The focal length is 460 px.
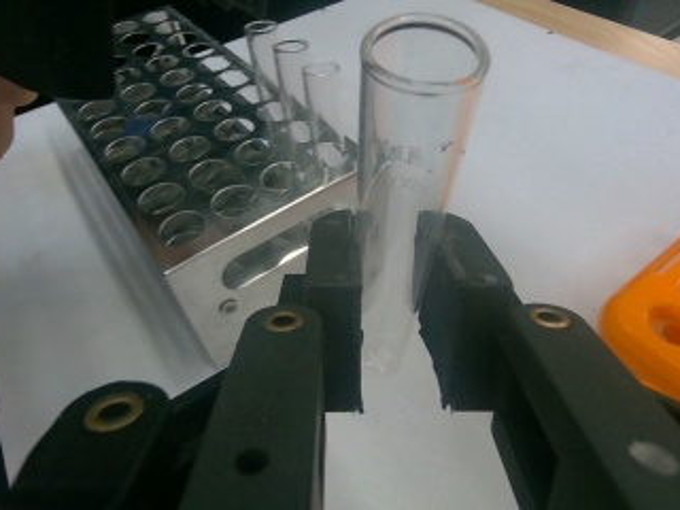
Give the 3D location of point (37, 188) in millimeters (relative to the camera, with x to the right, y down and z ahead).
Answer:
(-214, -47, 332)

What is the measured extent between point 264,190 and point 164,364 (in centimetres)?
10.4

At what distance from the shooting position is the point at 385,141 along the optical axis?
66 mm

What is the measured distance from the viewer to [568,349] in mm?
65

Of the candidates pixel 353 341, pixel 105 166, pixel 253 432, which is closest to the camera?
pixel 253 432

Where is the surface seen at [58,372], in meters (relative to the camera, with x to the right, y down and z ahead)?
(-0.140, 0.059, 0.234)

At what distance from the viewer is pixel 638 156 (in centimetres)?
29.9

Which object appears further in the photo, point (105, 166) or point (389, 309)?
point (105, 166)

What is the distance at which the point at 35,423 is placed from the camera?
217mm

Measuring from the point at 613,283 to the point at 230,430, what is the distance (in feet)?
0.786

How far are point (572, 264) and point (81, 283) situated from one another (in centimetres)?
27.6

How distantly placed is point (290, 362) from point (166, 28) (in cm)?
31.7

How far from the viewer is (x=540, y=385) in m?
0.061

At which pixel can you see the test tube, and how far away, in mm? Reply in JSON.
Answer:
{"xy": [413, 160], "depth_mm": 67}

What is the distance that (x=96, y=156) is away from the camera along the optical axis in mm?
223

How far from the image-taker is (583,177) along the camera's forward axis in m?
0.290

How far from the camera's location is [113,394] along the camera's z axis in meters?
0.062

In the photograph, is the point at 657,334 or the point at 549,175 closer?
the point at 657,334

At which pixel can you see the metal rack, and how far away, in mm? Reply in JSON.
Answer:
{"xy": [171, 200], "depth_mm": 196}
